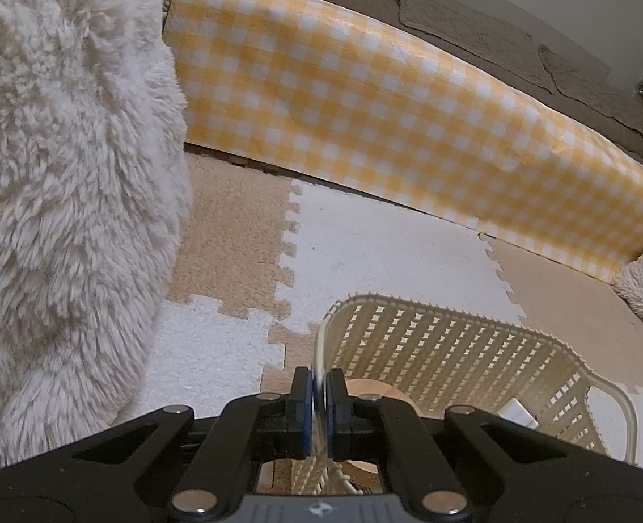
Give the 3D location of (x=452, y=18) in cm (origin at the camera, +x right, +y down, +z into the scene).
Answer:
(52.9, -98.6, 144.9)

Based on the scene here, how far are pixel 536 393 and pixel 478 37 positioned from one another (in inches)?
63.96

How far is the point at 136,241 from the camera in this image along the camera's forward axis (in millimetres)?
213

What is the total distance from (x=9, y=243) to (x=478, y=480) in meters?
0.16

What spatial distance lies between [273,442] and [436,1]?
6.111ft

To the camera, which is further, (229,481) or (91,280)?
(91,280)

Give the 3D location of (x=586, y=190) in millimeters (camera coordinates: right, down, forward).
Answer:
(406, -112, 550)

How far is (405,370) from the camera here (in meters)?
0.26

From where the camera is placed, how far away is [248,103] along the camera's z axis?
0.51 m

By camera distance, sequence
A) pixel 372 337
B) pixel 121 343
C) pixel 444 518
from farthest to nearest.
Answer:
pixel 372 337 > pixel 121 343 > pixel 444 518

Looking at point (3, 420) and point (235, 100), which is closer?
point (3, 420)

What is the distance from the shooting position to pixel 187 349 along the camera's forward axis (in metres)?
0.28

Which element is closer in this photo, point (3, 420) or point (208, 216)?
point (3, 420)

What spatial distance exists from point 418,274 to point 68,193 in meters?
0.38

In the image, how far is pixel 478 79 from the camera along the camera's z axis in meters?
0.49

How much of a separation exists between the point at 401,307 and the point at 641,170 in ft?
1.98

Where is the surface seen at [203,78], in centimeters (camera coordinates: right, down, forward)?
(-14.9, -23.3, 48.8)

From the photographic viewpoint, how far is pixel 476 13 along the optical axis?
1.54 meters

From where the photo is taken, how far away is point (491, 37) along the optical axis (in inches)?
58.15

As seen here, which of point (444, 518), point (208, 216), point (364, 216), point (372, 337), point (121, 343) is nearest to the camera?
point (444, 518)

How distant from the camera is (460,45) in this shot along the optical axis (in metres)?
1.39

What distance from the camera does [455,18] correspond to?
4.773 ft

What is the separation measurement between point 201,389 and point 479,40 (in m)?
1.69
